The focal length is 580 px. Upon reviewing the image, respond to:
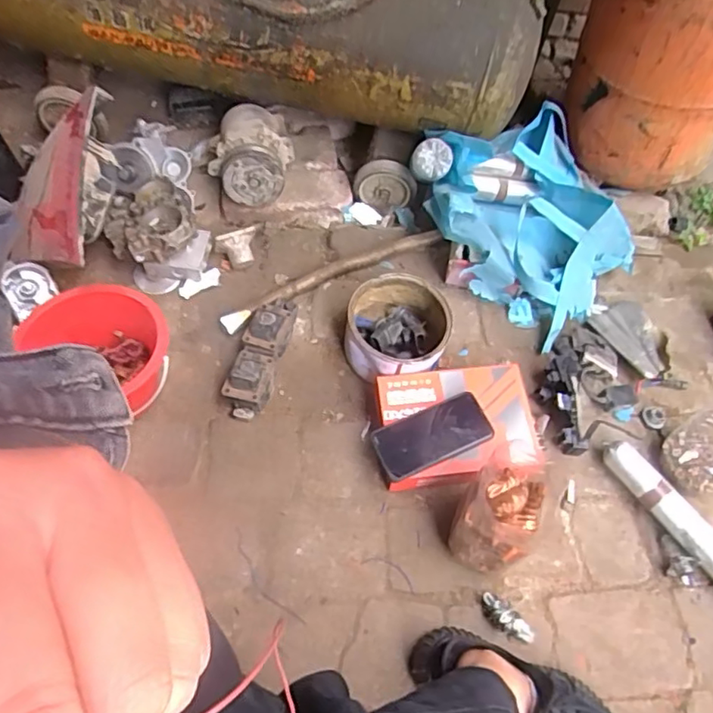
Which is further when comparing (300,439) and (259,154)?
(259,154)

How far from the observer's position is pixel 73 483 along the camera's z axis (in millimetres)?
133

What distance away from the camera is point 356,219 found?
1.055 meters

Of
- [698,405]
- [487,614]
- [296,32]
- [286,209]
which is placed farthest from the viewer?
[286,209]

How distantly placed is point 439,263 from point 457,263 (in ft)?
0.277

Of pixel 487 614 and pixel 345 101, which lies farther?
pixel 345 101

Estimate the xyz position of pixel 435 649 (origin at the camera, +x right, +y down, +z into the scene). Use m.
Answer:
(0.092, 0.334, 0.677)

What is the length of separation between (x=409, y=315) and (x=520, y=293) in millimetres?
192

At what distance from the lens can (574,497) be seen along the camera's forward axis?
0.816m

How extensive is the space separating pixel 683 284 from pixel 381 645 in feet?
2.616

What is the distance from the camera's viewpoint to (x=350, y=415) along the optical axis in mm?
852

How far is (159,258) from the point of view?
87.9 centimetres

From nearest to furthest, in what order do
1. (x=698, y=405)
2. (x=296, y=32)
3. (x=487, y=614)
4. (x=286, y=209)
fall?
1. (x=487, y=614)
2. (x=296, y=32)
3. (x=698, y=405)
4. (x=286, y=209)

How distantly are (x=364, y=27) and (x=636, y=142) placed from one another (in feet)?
1.762

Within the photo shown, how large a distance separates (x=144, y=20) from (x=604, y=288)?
0.841 meters

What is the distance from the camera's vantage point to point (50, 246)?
797mm

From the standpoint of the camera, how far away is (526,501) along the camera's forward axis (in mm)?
681

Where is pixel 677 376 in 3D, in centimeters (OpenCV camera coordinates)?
(51.5, 3.1, 91.6)

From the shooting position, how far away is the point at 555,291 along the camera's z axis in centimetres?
93.1

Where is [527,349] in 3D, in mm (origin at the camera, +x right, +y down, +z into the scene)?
(280, -13, 941)

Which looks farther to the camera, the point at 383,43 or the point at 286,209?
the point at 286,209

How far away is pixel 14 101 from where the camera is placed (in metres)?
1.076

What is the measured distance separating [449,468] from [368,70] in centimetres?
58.7
